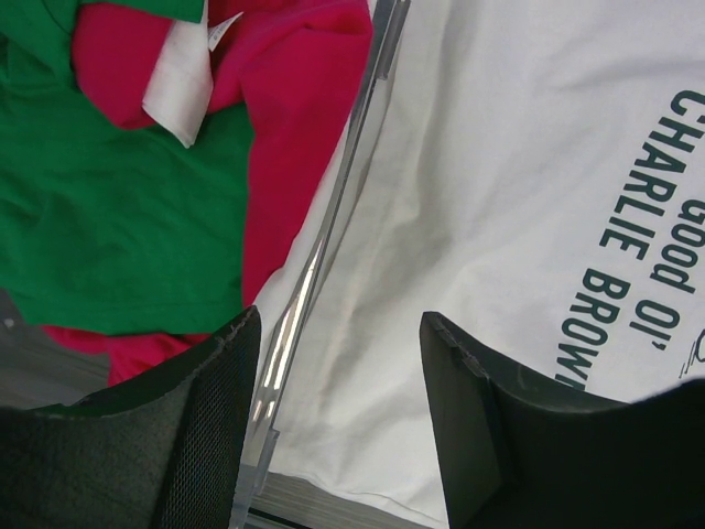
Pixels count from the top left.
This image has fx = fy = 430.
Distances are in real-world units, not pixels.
For the log: distance between point (636, 42) and point (537, 65)? A rough figure will do. Reply in plain English.
Answer:
6 cm or so.
What's the camera's distance to point (447, 424)? A rough figure will do. Reply in plain English.
Answer:
Close to 11 cm.
Work out how far point (267, 368) is from the camera's viewpoint. A rough figure will do. Reply in plain English.
Answer:
Around 22 cm.
Point (137, 234): less than 20 cm from camera? Answer yes or no.
Answer:
no
Who's farther from the camera here, point (636, 42) or point (442, 424)? Reply in plain English.
Answer:
It's point (636, 42).
Estimate how far from the lens point (304, 366) is. A rough figure will do. Reply in plain English.
Answer:
31 cm, roughly.
Can you tell how far point (537, 65) is from the camera? A rough figure will do. Reply in plain English.
Answer:
Looks like 27 cm.
